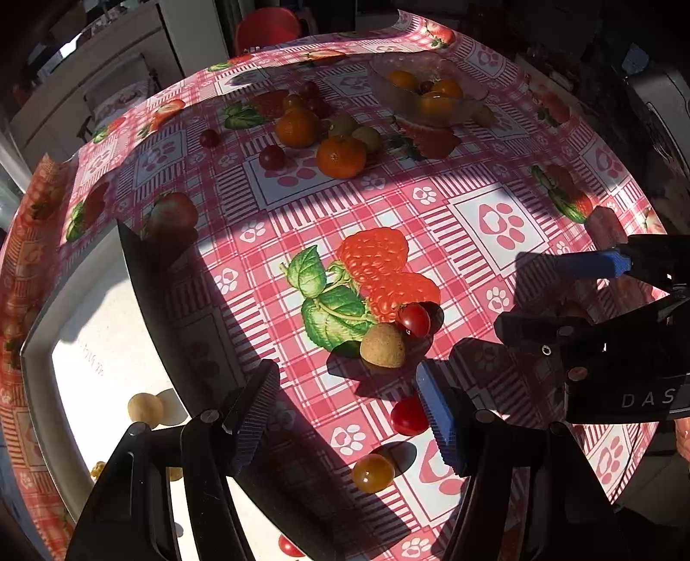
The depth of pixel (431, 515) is 0.115 m.
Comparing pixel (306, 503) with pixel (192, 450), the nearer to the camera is pixel (192, 450).
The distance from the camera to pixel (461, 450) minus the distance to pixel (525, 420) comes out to -0.069 m.
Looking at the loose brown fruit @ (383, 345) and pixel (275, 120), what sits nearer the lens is the loose brown fruit @ (383, 345).
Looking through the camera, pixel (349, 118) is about 0.191 m away.
